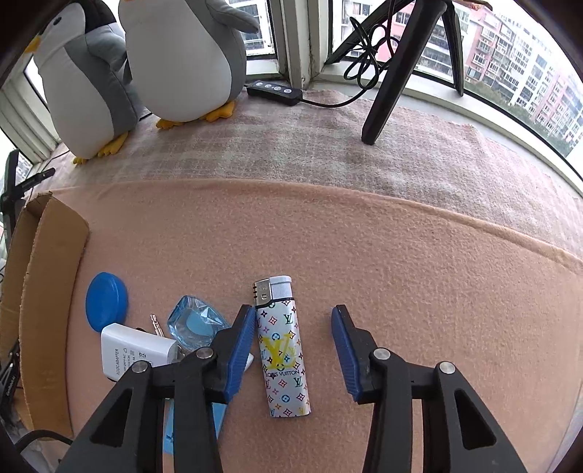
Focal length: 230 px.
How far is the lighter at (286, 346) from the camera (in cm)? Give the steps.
Physical size ≈ 2.3 cm
Edges: (259, 350), (301, 344)
Apparent size = √((301 - 259)² + (350 - 344)²) = 42 px
Depth = focal length · physical size / apparent size = 230 · 2.3 / 42 = 12.6 cm
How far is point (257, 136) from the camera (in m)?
0.186
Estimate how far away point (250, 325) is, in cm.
10.7
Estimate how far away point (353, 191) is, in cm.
15.3
